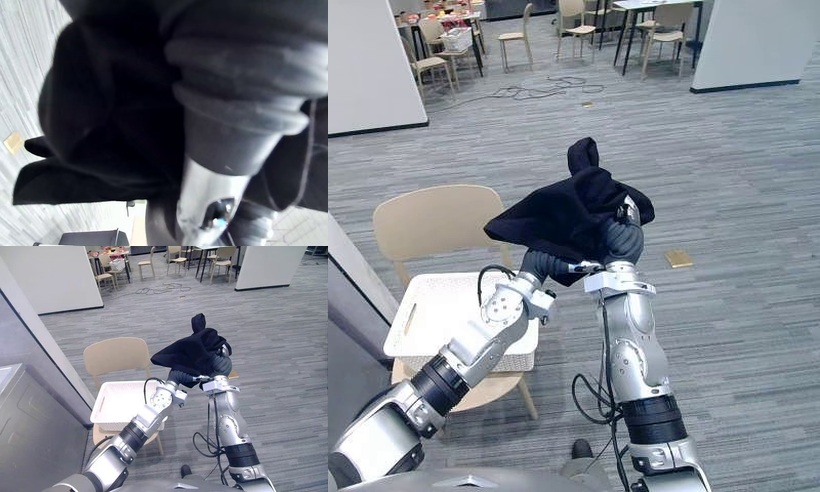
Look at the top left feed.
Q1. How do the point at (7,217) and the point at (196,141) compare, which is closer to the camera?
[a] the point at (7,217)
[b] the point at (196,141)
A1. [b]

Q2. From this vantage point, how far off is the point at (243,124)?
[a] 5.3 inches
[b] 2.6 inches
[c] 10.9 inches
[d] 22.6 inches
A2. [b]

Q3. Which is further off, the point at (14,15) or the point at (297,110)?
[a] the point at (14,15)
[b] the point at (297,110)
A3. [a]

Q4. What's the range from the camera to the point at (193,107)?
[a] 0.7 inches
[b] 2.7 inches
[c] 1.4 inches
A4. [b]

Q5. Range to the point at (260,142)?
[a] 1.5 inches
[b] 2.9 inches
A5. [b]

